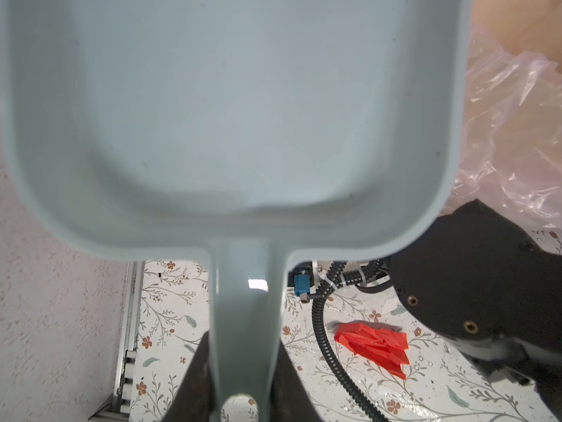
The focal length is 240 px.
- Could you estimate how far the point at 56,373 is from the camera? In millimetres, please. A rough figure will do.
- Approx. 288 mm.
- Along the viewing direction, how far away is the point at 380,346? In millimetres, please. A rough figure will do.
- Approx. 360 mm.
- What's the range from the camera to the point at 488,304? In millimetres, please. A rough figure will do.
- Approx. 120 mm.
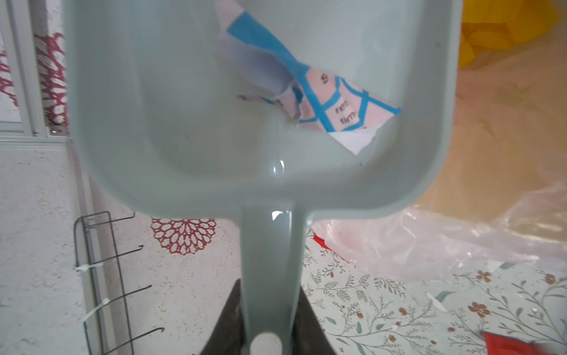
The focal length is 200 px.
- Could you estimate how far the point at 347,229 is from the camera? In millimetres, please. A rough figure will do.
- Approx. 123 mm.
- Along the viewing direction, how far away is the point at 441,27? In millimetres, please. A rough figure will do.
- Approx. 67 mm.
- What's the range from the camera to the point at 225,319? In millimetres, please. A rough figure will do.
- Approx. 72 mm.
